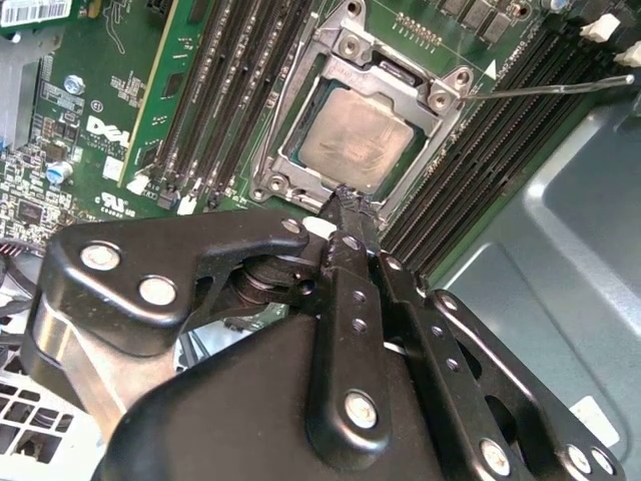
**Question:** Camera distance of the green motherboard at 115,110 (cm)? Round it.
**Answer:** 18

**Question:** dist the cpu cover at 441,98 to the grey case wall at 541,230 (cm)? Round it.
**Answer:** 8

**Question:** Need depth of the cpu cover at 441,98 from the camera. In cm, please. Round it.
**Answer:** 17

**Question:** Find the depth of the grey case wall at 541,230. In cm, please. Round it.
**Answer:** 19

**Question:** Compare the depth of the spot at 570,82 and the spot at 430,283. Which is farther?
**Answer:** spot at 430,283

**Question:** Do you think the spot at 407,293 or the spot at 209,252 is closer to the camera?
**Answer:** spot at 209,252

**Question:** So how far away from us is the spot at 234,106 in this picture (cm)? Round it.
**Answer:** 18

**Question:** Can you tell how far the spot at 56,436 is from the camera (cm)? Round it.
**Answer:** 22

